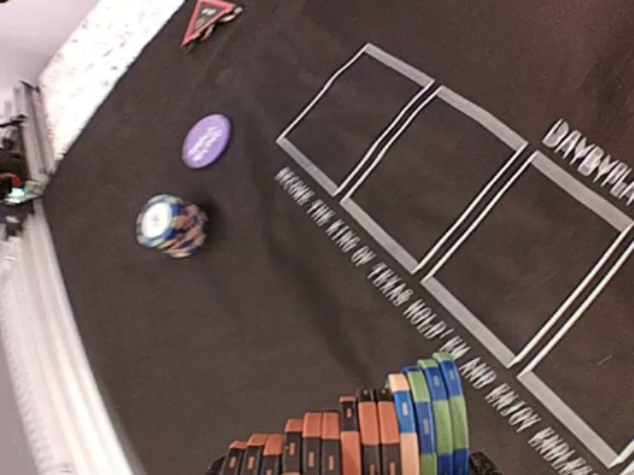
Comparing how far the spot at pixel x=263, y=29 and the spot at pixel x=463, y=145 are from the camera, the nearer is the spot at pixel x=463, y=145.
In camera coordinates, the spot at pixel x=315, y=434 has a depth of 8.3 cm.
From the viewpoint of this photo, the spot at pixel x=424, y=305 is 26.3 cm away.
